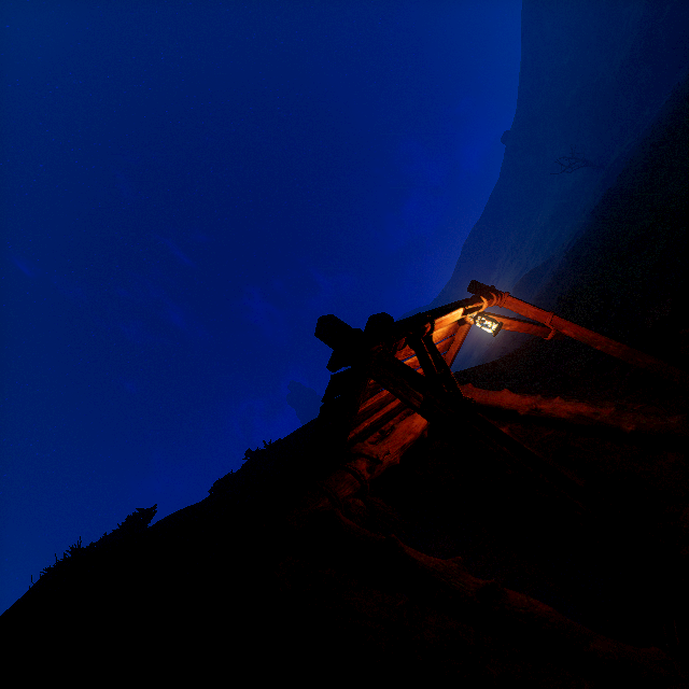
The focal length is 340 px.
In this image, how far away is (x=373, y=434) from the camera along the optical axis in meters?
5.93

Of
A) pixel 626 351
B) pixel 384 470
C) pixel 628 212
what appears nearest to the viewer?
pixel 384 470

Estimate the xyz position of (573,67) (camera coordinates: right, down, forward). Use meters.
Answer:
(37.25, -45.14, 56.09)

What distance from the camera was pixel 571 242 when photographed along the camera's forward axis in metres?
40.1

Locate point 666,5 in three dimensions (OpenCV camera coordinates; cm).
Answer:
(3372, -3541, 3603)

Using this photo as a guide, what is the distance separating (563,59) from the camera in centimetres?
6059

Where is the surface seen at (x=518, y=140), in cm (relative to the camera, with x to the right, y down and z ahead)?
(3864, -4534, 7656)

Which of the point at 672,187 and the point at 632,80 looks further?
the point at 632,80

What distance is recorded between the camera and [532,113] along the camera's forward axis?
6969 cm

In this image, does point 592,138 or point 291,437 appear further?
point 592,138

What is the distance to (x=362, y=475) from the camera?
4695 millimetres

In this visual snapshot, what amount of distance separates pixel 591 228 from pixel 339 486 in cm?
3587

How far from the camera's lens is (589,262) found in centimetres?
2144

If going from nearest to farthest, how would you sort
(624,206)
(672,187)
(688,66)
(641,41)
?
(672,187) < (624,206) < (688,66) < (641,41)

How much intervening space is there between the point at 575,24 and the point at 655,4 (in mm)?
24819

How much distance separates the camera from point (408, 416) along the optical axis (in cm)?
684

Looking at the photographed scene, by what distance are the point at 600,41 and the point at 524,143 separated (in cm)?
2465

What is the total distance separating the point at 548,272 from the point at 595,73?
1316 inches

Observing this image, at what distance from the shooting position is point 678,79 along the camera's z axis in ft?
110

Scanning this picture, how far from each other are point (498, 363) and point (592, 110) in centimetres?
5964

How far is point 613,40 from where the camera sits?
46750 mm

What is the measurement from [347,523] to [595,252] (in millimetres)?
24675
